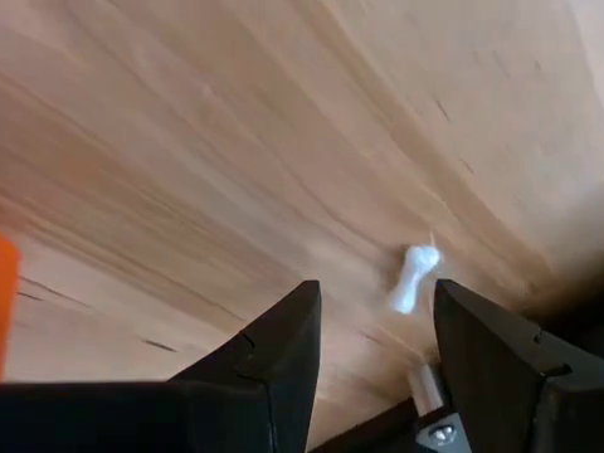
(1) From where this photo was taken, how far away is the spot at pixel (x=301, y=105)? In millimeters, please. A rough figure will do.
Solution: ~83 millimeters.
(2) How far does the spot at pixel (x=511, y=57) lie from the point of view of this shot? In millimeters, please. A rough figure will do.
Solution: ~80 millimeters.
(3) what depth is the spot at pixel (x=122, y=193) at
In millimeters, please. A rough figure will do.
Solution: ~92 millimeters.
